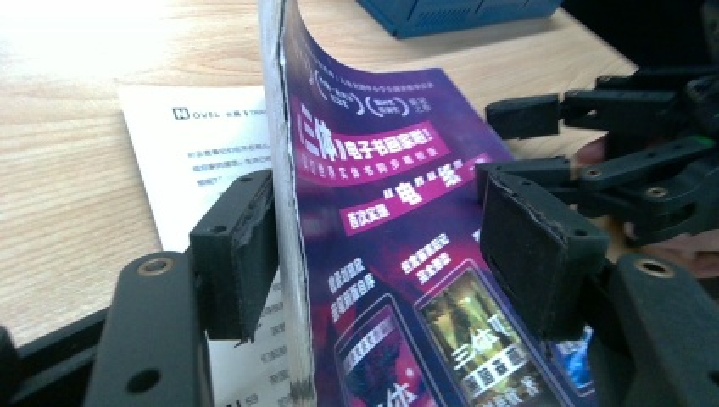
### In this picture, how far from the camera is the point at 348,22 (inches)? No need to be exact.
10 inches

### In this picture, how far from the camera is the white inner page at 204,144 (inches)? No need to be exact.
6 inches

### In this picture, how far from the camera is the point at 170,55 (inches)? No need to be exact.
7 inches

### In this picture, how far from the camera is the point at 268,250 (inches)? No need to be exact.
3 inches

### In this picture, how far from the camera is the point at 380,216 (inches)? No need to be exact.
6 inches

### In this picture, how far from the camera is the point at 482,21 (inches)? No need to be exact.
12 inches

